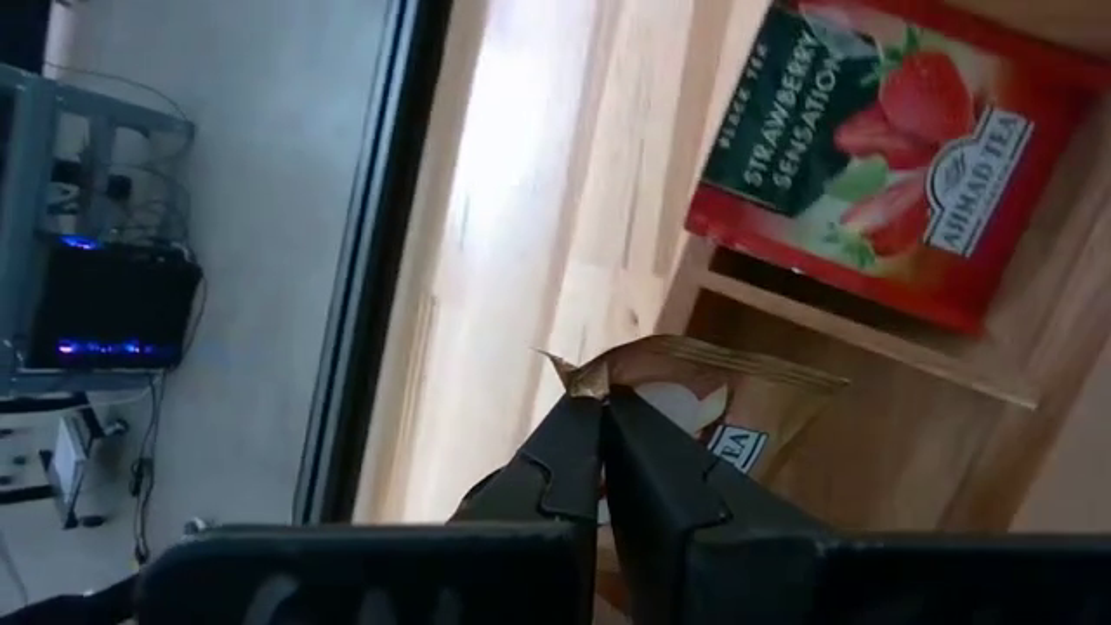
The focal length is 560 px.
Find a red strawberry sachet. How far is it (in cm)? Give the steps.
Pixel: (877, 165)
Edge pixels: (737, 86), (1038, 197)
Apparent size = sqrt((1038 - 737)^2 + (197 - 86)^2) = 321 px
Real size: about 7.0 cm
Distance = focal length * real size / apparent size = 560 * 7.0 / 321 = 12.2 cm
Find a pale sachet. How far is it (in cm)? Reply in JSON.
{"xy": [729, 408], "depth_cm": 10.6}
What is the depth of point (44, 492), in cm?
262.1
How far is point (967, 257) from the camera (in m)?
0.126
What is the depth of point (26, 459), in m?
2.883
